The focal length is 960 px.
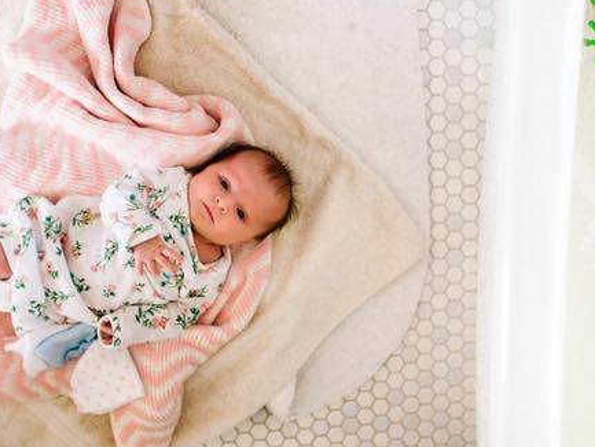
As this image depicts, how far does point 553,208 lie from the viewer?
81 centimetres

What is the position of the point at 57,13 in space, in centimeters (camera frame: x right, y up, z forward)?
(-35, 30, 137)

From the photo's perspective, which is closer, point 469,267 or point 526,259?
point 526,259

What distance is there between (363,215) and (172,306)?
31 cm

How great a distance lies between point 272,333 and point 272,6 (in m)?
0.48

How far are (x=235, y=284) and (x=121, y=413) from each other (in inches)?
9.9

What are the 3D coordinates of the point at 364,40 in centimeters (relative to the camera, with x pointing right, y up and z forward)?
(10, 27, 142)

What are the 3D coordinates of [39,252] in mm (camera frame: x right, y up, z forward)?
(-361, -40, 1344)

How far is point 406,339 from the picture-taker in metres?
1.47

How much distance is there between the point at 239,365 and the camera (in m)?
1.44

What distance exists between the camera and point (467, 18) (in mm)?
1423

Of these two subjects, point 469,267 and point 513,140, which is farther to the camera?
point 469,267

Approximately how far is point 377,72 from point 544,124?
0.63 m

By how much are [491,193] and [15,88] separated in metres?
0.71

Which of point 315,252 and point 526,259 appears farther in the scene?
point 315,252

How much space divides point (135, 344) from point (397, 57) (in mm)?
573

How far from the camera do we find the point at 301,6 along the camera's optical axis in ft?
4.63

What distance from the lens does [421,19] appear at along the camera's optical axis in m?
1.42

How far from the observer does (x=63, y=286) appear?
1345 millimetres

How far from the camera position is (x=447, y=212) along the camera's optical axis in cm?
146

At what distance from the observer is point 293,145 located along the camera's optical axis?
1.43 m
